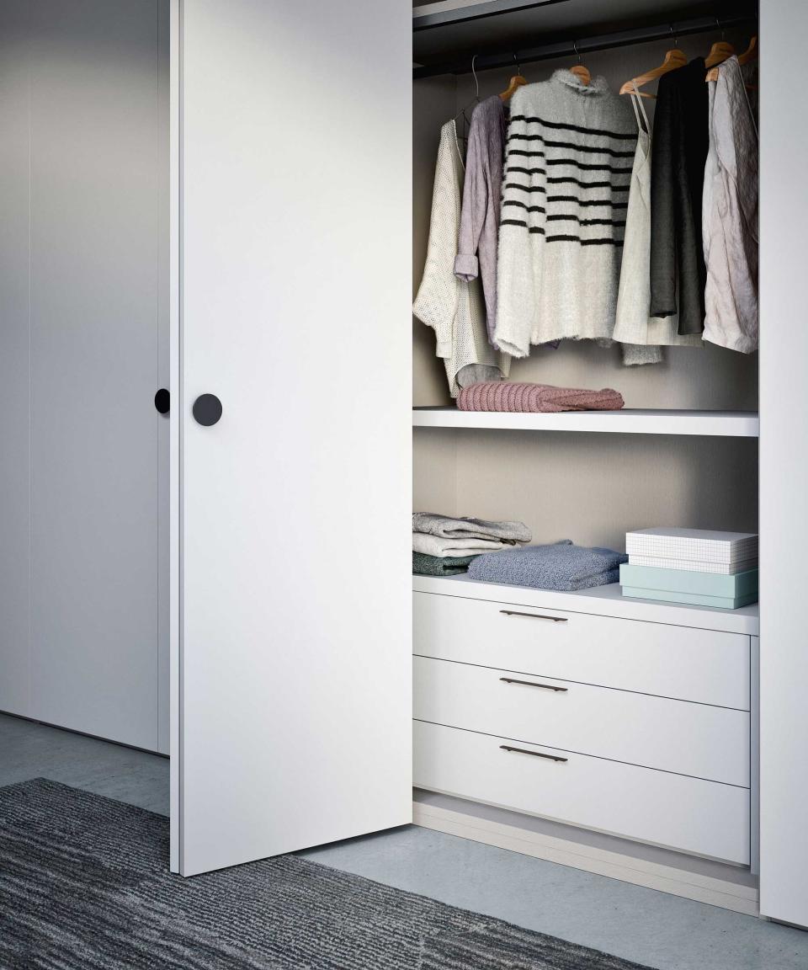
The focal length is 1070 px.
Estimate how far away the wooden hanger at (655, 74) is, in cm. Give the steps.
Edge pixels: (621, 94), (681, 50)
Real span: about 17.3 cm
Span in the image = sqrt((681 - 621)^2 + (94 - 50)^2) = 74 px
Distance = focal length * real span / span in the image = 1070 * 17.3 / 74 = 250.1 cm
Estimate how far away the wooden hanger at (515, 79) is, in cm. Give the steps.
Edge pixels: (522, 62), (506, 104)
Real span: about 11.9 cm
Span in the image = sqrt((522 - 506)^2 + (104 - 62)^2) = 45 px
Distance = focal length * real span / span in the image = 1070 * 11.9 / 45 = 283.0 cm
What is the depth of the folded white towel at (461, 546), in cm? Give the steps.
Edge pixels: (412, 538), (511, 547)
Real span: about 25.1 cm
Span in the image = sqrt((511 - 412)^2 + (547 - 538)^2) = 99 px
Distance = focal length * real span / span in the image = 1070 * 25.1 / 99 = 271.3 cm
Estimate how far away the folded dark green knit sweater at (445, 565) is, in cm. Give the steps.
Edge pixels: (413, 552), (478, 555)
Real span: about 16.3 cm
Span in the image = sqrt((478 - 413)^2 + (555 - 552)^2) = 65 px
Distance = focal length * real span / span in the image = 1070 * 16.3 / 65 = 268.3 cm
